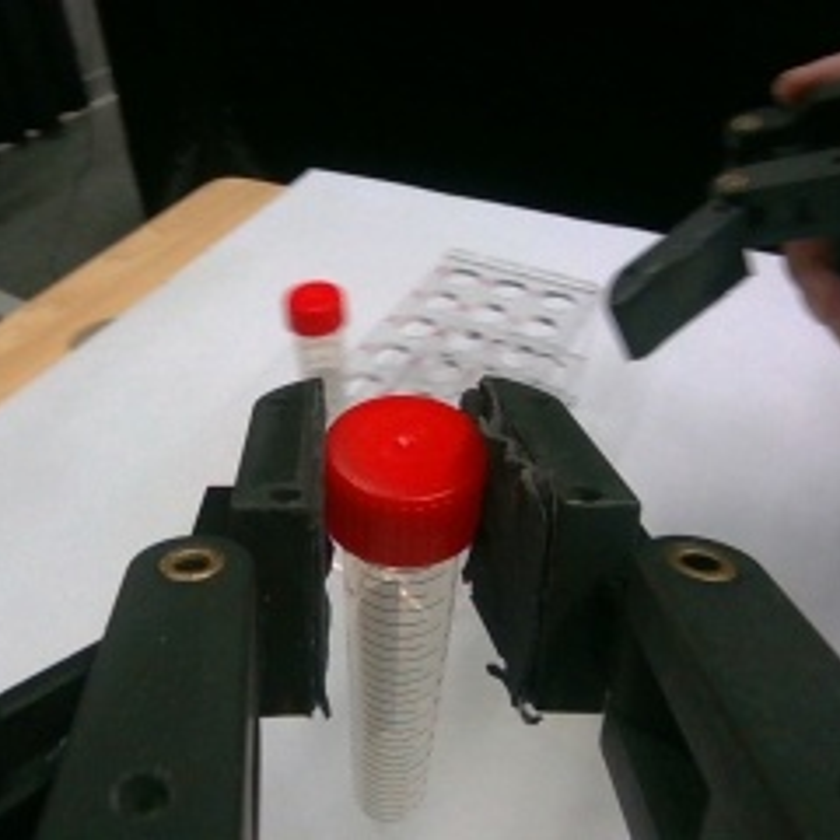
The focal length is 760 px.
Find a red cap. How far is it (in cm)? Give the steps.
Location: (404, 449)
Edge pixels: (406, 397), (406, 565)
Span in the image = 565 - 397 = 168 px
Actual span ≈ 2.2 cm
Depth = focal length · actual span / span in the image = 760 · 2.2 / 168 = 10.0 cm
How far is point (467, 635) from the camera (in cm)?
30.1
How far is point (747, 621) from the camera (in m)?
0.062
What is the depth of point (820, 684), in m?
0.055
